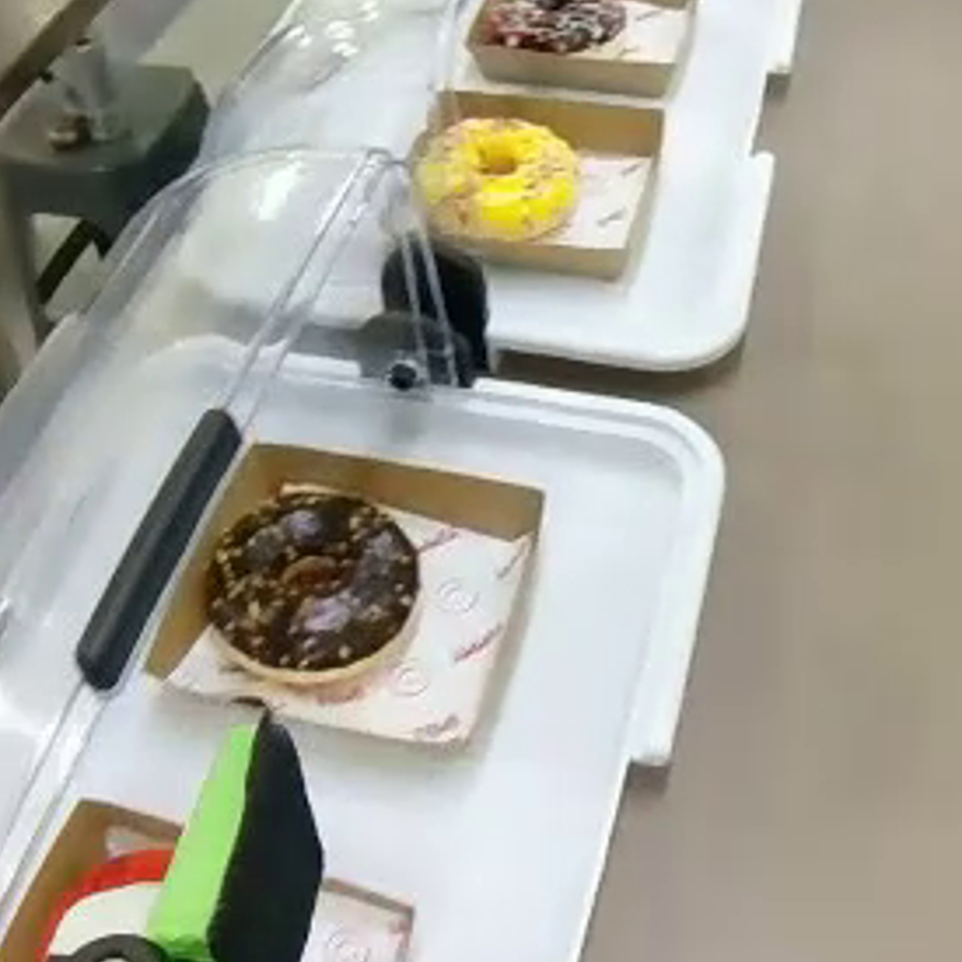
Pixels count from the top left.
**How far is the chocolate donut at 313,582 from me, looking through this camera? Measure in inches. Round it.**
20 inches

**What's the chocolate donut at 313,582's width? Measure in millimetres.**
89 millimetres

